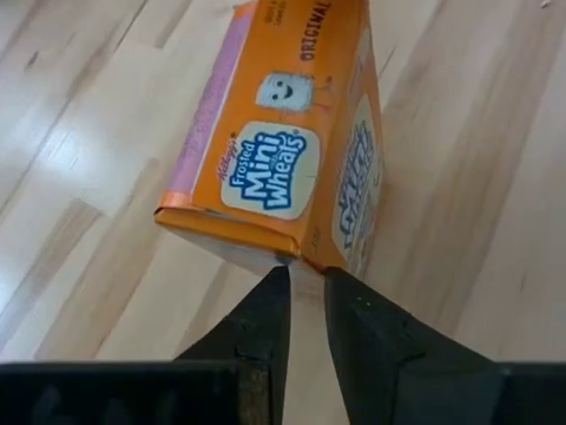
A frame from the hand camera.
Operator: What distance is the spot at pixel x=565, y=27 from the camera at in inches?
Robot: 8 inches or so.
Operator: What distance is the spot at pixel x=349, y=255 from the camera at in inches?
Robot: 5 inches or so.
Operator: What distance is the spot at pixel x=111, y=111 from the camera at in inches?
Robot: 11 inches or so.
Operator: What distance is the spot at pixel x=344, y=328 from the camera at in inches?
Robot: 3 inches or so.
